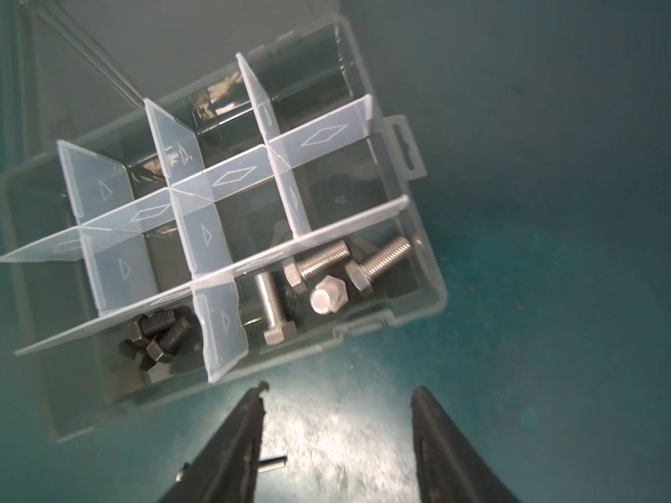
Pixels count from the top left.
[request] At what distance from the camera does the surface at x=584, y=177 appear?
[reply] roughly 21.1 cm
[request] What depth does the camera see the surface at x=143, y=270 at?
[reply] roughly 23.6 cm
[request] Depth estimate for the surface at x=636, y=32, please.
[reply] roughly 21.0 cm
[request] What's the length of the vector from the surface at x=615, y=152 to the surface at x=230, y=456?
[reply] roughly 29.6 cm
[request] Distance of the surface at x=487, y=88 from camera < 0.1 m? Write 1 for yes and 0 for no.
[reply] 0
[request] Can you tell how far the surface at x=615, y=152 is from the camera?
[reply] roughly 20.9 cm
